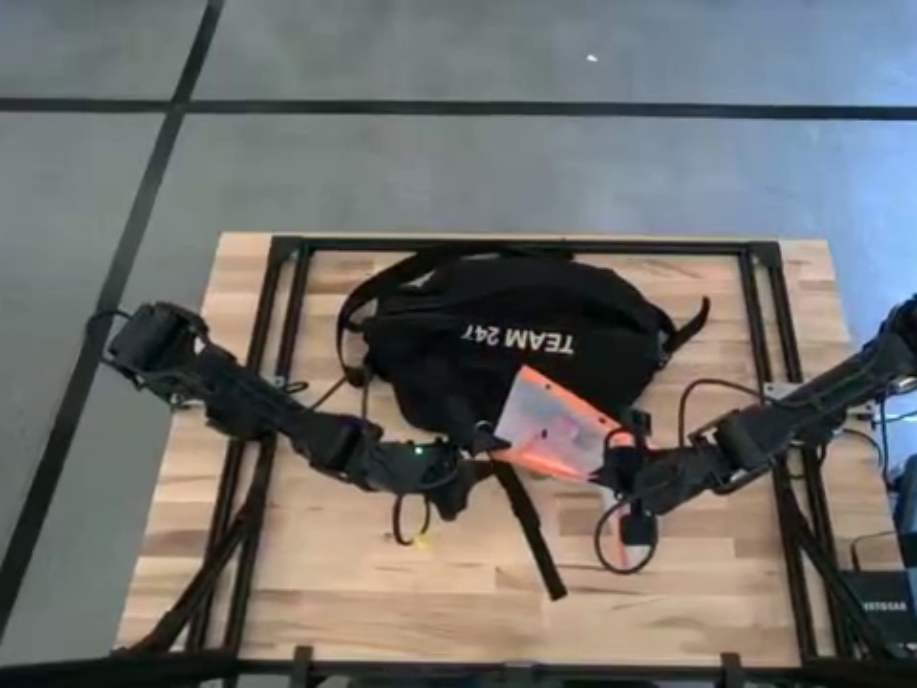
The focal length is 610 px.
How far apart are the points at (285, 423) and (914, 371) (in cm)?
72.9
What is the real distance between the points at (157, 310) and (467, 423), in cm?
38.2
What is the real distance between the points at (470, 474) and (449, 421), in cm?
10.8
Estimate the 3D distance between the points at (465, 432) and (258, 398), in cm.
25.3
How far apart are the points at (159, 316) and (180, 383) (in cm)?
7.9
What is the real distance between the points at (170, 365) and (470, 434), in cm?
37.0
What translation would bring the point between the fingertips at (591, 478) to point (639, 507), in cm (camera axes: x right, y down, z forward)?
5.5, 2.1, -8.1
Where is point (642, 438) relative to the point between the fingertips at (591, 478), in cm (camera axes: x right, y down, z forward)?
6.7, -6.7, -4.5
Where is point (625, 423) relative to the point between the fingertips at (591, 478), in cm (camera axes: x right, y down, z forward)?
4.2, -8.9, -5.5
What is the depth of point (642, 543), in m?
0.801
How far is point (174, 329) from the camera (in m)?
0.697
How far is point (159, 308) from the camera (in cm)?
69.9
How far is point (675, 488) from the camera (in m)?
0.693
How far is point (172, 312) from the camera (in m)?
0.698
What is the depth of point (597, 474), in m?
0.886
